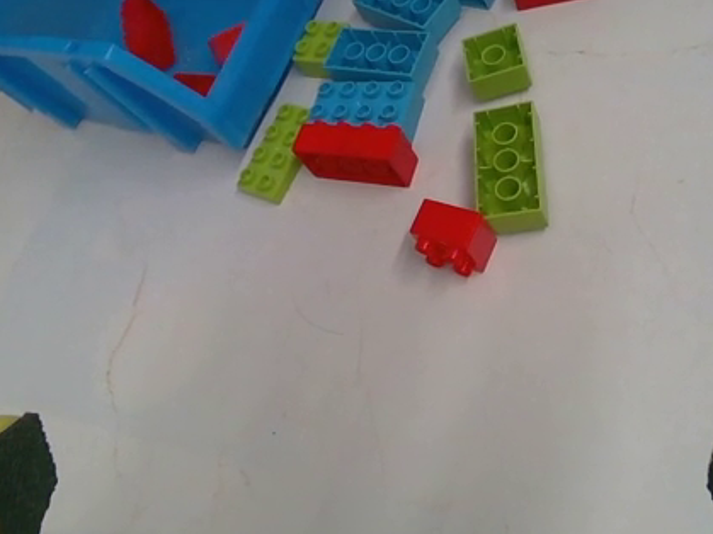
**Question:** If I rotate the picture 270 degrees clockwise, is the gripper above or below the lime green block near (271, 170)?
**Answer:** Above.

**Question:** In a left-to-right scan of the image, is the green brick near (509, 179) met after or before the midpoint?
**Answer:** After.

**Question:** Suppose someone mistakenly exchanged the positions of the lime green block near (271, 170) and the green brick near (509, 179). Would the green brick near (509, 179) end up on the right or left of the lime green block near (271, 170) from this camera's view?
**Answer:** Left.

